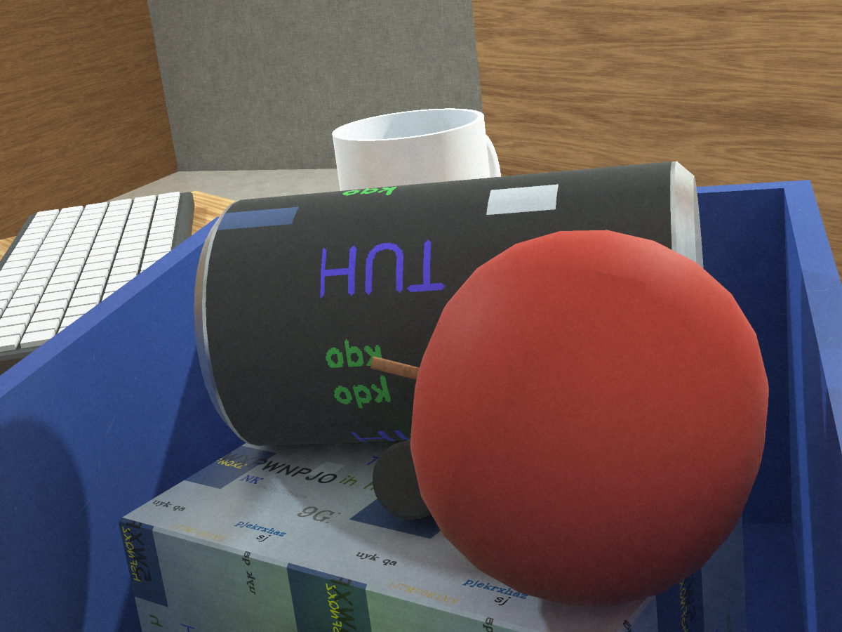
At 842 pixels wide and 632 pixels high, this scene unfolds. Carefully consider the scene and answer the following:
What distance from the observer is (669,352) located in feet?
0.701

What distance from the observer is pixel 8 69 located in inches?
161.14

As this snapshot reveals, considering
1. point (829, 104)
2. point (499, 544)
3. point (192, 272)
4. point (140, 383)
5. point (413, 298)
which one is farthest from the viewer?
point (829, 104)

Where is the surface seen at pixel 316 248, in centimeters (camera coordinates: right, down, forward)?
(-2.5, -1.6, 30.2)

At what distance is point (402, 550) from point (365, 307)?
5.7 centimetres

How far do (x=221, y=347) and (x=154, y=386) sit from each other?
7.3cm

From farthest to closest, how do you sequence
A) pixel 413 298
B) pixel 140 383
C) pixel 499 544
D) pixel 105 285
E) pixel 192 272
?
1. pixel 105 285
2. pixel 192 272
3. pixel 140 383
4. pixel 413 298
5. pixel 499 544

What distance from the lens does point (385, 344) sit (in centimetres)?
29.4

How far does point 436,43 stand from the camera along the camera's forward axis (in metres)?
4.289

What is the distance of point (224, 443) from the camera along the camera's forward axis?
419mm

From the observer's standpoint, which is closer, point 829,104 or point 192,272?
point 192,272

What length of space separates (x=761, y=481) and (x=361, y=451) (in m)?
0.161

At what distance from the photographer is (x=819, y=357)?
0.262m

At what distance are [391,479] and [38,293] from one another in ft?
1.736

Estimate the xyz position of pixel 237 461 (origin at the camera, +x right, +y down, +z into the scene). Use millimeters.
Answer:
(-49, 39, 333)

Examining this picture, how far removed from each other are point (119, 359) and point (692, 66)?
0.765 m

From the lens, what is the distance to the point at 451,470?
0.730ft

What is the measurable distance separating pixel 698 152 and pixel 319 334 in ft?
2.608

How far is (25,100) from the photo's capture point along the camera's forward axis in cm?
416.9

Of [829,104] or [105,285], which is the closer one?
[105,285]

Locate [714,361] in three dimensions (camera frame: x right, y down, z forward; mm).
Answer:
(51, 8, 217)

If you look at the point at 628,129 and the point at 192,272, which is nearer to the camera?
the point at 192,272

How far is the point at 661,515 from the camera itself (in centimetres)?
21.4
